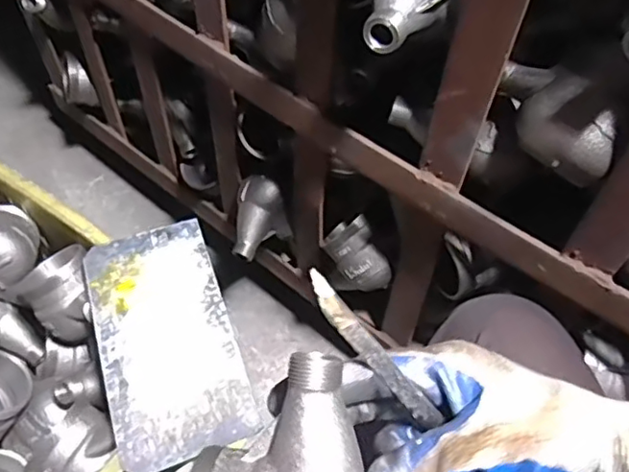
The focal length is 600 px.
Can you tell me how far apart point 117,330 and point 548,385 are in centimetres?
41.1

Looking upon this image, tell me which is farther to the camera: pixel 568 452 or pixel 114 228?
pixel 114 228

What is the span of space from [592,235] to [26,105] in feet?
3.573

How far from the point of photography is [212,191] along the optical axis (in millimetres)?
839

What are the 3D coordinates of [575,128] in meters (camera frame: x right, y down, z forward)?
(0.165, -0.068, 0.374)

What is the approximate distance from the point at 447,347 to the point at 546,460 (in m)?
0.066

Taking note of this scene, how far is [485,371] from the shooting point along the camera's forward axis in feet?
0.945

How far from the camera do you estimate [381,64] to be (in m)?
0.496

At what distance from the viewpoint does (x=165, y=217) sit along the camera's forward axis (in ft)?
3.350

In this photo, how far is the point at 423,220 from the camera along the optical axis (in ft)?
1.812

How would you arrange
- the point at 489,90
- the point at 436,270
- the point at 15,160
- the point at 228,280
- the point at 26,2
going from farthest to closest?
the point at 15,160
the point at 228,280
the point at 26,2
the point at 436,270
the point at 489,90

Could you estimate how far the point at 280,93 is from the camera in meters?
0.553

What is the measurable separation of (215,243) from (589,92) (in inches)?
27.40

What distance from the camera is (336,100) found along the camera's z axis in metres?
0.536

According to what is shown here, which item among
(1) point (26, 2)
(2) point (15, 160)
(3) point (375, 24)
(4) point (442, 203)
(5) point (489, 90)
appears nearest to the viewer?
(3) point (375, 24)

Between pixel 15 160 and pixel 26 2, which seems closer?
pixel 26 2

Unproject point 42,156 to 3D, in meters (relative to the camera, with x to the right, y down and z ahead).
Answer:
(-0.491, -0.143, 1.091)

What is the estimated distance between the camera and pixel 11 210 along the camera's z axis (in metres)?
0.707

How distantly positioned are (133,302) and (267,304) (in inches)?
14.66

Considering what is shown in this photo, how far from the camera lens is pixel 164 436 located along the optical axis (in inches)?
20.24

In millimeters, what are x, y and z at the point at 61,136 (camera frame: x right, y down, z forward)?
(-469, -185, 1120)

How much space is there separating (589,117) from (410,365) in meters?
0.200
